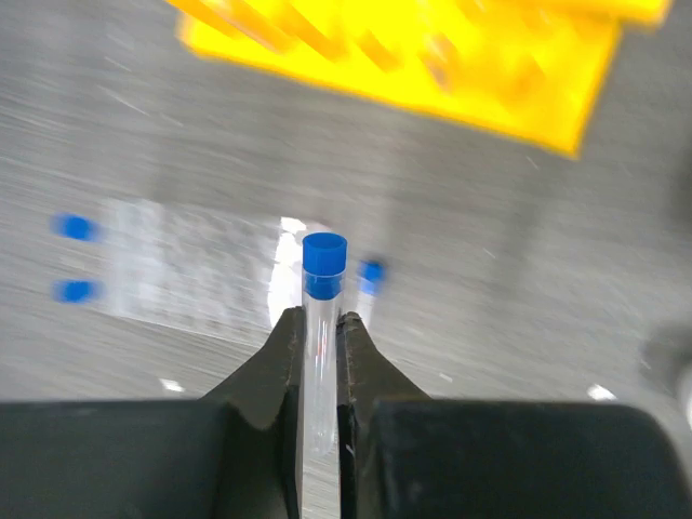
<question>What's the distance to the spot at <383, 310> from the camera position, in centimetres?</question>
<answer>The camera is 28.5 centimetres from the spot at <383, 310>.</answer>
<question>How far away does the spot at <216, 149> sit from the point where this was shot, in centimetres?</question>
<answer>It's about 30.1 centimetres away.</answer>
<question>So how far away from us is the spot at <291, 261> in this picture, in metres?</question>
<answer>Maybe 0.294 metres.</answer>
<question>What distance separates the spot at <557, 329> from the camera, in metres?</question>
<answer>Looks like 0.260 metres.</answer>
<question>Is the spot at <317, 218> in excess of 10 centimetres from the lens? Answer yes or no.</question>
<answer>Yes.</answer>
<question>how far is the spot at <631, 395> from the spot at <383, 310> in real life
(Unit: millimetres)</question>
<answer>Around 141 millimetres.</answer>
